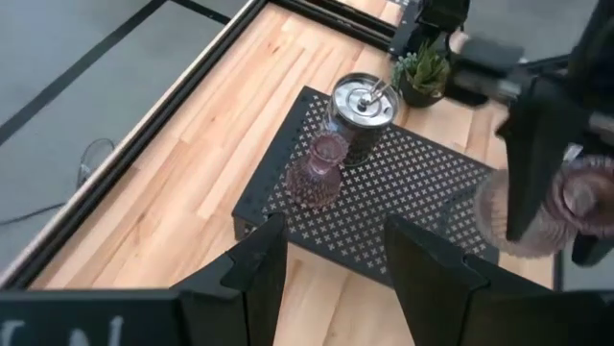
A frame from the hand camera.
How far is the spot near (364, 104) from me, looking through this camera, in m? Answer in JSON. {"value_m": 0.342}
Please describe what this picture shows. The picture shows a robot's work area in which a ribbed glass vessel and a metal-lidded container stand on a dark patterned tray, with a small potted plant nearby and a dark gripper holding another ribbed glass object at the right.
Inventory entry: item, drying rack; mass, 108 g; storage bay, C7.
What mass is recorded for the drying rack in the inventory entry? The recorded mass of the drying rack is 108 g.
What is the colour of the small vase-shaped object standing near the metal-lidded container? The small vase-shaped object is a translucent pinkish purple.
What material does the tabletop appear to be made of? Light-toned wood
